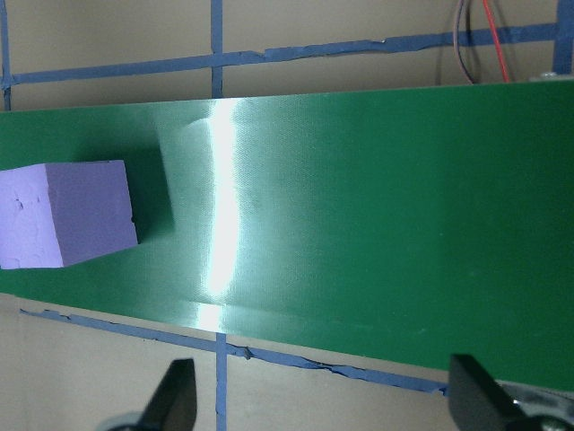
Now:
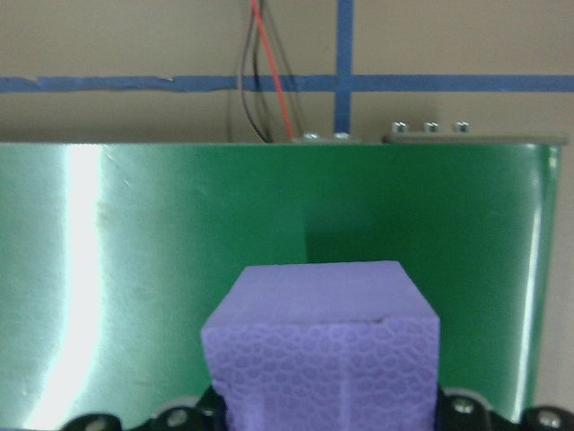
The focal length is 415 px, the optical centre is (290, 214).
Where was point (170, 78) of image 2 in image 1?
[382, 40]
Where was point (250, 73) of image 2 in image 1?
[463, 28]
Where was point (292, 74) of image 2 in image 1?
[507, 26]
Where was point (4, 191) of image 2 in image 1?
[257, 137]
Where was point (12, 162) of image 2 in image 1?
[265, 112]
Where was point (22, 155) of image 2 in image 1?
[275, 106]
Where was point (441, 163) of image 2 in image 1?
out of view
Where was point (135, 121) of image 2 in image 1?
[347, 83]
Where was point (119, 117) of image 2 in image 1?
[333, 79]
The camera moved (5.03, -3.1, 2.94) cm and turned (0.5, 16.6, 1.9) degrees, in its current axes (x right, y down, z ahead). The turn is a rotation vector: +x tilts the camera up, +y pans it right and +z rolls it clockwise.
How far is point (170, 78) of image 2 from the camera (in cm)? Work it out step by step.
Same point in image 1: (382, 40)
Lens distortion: small
Without the rotation = (382, 40) rotated by (-0.5, -16.6, -1.9) degrees = (255, 47)
Parallax in x = 255 - 170 = 85 px
Pixels from centre = 255 - 290 = -35 px
Depth = (focal length * move right - pixels from centre * move ahead) / parallax = (415 * 5.03 - (-35) * 2.94) / 85 = (2087.45 - (-102.9)) / 85 = 2190.35 / 85 = 25.8 cm
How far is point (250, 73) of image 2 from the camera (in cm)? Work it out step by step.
Same point in image 1: (463, 28)
Lens distortion: small
Without the rotation = (463, 28) rotated by (-0.5, -16.6, -1.9) degrees = (328, 42)
Parallax in x = 328 - 250 = 78 px
Pixels from centre = 328 - 290 = 38 px
Depth = (focal length * move right - pixels from centre * move ahead) / parallax = (415 * 5.03 - 38 * 2.94) / 78 = (2087.45 - 111.72) / 78 = 1975.73 / 78 = 25.3 cm
